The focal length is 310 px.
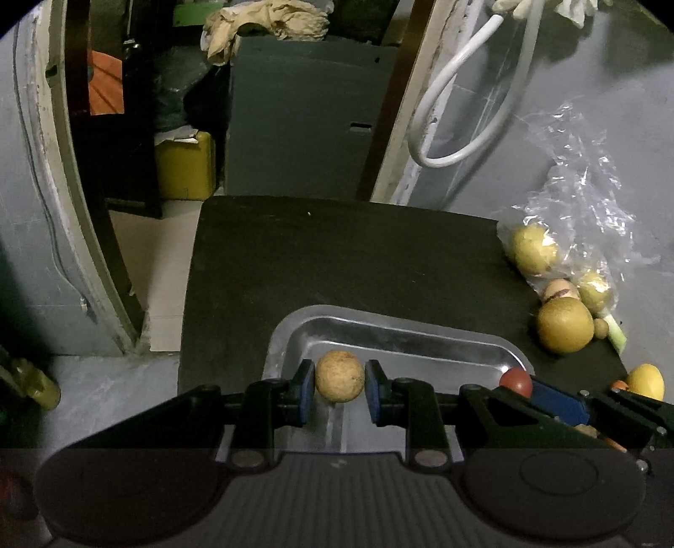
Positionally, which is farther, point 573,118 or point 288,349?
point 573,118

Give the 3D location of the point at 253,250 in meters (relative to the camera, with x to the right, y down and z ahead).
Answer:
(-0.072, -0.035, 0.250)

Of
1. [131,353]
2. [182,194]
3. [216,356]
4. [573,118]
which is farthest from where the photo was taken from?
[182,194]

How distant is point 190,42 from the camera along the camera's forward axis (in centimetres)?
97.9

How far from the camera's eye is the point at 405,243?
11.98 inches

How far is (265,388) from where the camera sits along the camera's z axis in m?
0.101

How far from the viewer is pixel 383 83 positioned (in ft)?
2.607

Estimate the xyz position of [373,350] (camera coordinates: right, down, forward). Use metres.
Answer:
(0.023, 0.040, 0.213)

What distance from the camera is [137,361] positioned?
0.867 metres

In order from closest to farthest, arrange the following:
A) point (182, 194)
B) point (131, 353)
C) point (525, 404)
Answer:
point (525, 404)
point (131, 353)
point (182, 194)

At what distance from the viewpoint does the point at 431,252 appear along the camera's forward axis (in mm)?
305

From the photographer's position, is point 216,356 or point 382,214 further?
point 382,214

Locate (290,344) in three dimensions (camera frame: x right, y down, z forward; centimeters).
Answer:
(-3.1, 3.2, 19.0)

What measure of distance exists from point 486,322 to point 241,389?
0.212 metres

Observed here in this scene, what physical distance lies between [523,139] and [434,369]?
461 millimetres

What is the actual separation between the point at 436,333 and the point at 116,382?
102.3 cm

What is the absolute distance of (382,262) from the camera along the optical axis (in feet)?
0.909

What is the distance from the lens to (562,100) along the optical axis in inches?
12.98

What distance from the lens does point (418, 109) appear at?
1.256ft

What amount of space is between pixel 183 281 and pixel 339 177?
70.9cm

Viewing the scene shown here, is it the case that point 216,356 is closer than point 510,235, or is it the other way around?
point 216,356

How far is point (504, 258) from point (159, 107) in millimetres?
1436

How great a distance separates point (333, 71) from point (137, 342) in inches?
41.86
